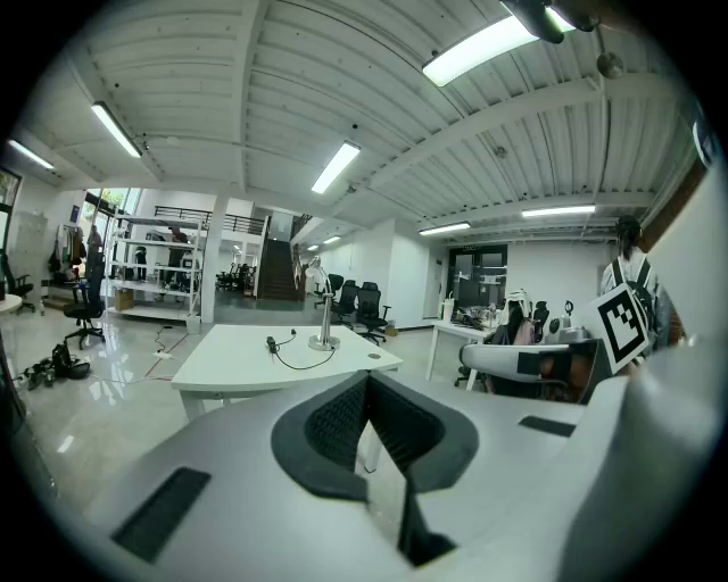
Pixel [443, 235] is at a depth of 4.472 metres.
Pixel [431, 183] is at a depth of 2.418 metres.
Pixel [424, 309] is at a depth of 4.656 metres.
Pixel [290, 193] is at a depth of 3.182 metres.
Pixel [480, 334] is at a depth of 1.350 metres.
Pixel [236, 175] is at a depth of 2.386 metres.
